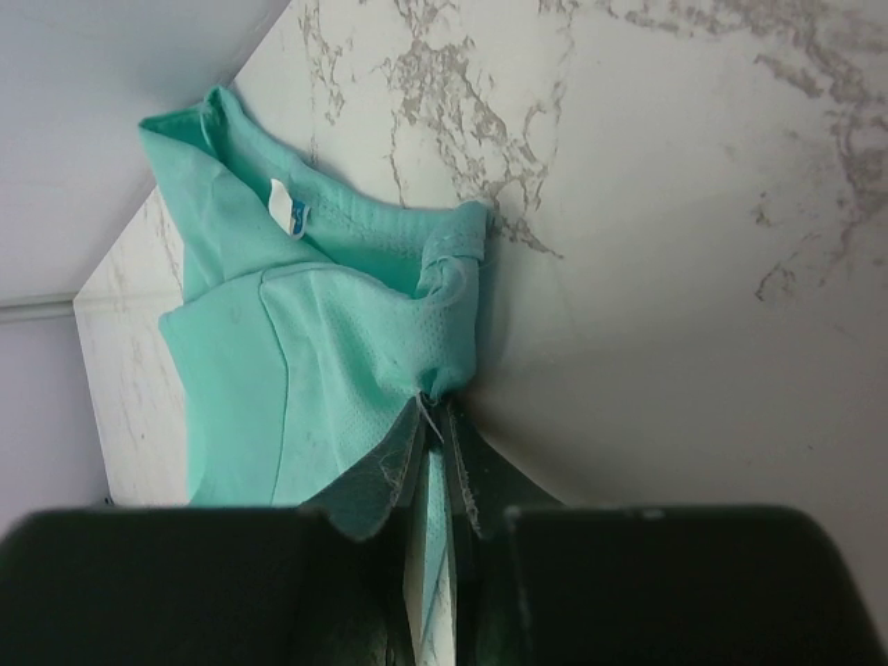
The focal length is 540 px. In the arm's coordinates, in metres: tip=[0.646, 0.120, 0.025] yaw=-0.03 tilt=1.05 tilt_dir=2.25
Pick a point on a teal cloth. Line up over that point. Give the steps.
Teal cloth: pixel (303, 340)
Spot straight below the gripper: (453, 405)
Error right in the picture ≈ -0.075 m
Error up in the picture ≈ 0.011 m
Picture right, in the arm's axes = (cos(yaw), sin(yaw)) = (cos(-0.03), sin(-0.03)) = (1.000, -0.030)
Picture up, in the arm's axes = (-sin(yaw), cos(yaw)) = (0.030, 1.000)
Move = error right × picture right + error up × picture up = -0.075 × (1.000, -0.030) + 0.011 × (0.030, 1.000) = (-0.075, 0.013) m
Target = tip + move = (0.646, 0.120) + (-0.075, 0.013) = (0.571, 0.133) m
Length of the move = √((-0.075)² + 0.013²) = 0.076 m
Lined up to begin with (within 0.02 m)? 0.076 ≥ 0.02, so no
